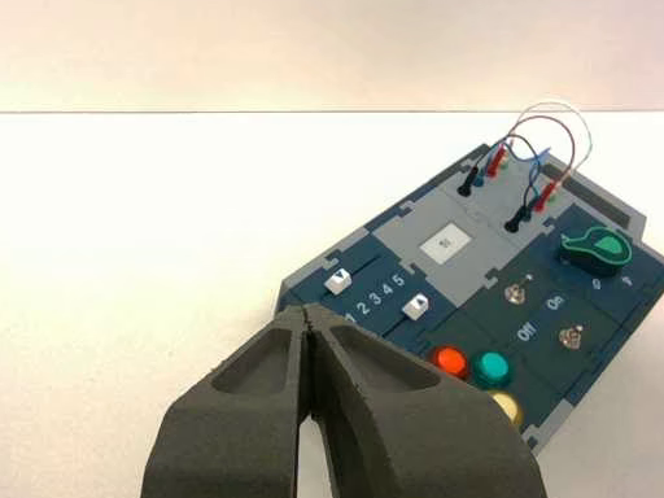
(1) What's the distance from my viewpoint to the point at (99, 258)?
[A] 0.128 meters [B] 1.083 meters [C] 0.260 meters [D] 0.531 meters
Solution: D
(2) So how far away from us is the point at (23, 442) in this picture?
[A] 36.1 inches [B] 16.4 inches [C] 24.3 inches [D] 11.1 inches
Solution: B
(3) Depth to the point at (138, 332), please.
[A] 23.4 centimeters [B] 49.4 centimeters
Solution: B
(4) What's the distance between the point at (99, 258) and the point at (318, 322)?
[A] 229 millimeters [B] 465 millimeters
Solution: B
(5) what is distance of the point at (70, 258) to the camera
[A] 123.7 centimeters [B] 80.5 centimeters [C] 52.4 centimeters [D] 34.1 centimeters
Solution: C
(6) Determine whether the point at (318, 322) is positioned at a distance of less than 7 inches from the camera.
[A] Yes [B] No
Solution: A
